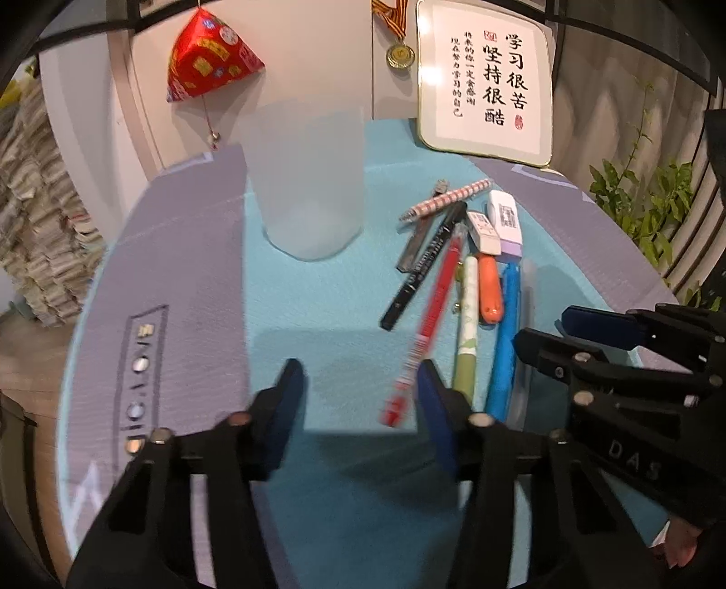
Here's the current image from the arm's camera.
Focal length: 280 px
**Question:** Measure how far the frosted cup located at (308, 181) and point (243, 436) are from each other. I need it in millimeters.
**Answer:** roughly 126mm

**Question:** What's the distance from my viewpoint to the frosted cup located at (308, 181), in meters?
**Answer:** Maybe 0.14m.

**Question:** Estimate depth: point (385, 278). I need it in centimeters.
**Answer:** 17cm.

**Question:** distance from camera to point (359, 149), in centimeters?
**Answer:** Depth: 15cm.

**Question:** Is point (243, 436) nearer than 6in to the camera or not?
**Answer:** yes

